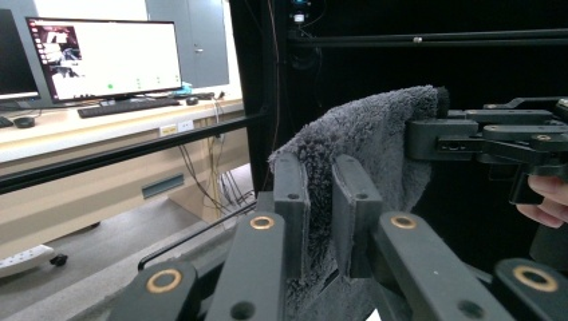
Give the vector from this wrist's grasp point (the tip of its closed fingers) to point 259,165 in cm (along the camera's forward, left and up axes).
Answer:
(138.6, 13.9, -1.6)

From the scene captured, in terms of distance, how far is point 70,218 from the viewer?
3.817 feet

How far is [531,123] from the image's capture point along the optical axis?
0.19 m

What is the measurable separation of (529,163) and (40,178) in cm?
101.7

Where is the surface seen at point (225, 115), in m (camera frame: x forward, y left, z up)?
(1.570, 0.316, 0.243)

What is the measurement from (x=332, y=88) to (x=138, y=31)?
100.9cm

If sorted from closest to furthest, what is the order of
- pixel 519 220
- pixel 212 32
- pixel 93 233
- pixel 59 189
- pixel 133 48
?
pixel 519 220 < pixel 59 189 < pixel 133 48 < pixel 93 233 < pixel 212 32

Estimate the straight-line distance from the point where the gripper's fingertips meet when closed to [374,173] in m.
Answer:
0.06

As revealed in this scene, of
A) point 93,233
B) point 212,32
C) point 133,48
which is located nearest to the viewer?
point 133,48

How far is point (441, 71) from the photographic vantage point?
1.00m

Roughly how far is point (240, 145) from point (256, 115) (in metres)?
0.39

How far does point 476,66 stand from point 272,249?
1117mm

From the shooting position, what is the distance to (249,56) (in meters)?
1.26

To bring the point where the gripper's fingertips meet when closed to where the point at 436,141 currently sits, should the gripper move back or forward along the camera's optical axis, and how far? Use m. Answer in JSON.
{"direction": "forward", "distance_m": 0.060}

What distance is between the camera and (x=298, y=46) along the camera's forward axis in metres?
1.30

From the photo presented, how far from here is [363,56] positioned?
1180 mm

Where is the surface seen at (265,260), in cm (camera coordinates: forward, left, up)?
(5.8, 0.4, -2.0)

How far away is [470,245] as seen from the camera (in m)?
1.10

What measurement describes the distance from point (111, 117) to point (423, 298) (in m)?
1.47

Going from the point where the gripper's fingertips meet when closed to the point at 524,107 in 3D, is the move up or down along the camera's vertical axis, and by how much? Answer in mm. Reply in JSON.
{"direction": "up", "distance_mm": 45}

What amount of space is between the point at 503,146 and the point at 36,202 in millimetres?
1390

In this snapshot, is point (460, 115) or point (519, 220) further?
point (519, 220)

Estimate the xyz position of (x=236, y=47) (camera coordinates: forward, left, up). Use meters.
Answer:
(1.205, 0.199, 0.471)

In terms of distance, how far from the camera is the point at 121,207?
51.30 inches

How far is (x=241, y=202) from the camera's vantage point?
196.0 centimetres

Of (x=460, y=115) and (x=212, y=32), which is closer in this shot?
(x=460, y=115)
